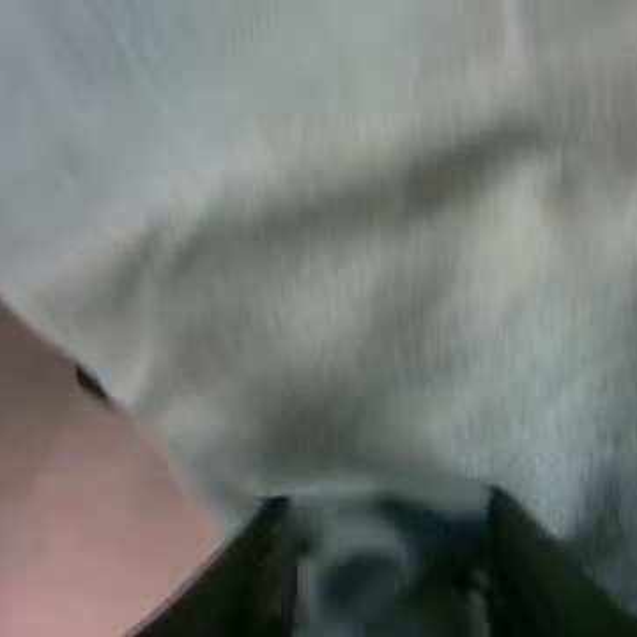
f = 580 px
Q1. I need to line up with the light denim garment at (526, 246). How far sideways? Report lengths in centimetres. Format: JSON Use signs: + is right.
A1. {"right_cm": 4.3}

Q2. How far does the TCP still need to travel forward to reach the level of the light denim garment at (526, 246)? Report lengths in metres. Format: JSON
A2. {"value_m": 0.109}

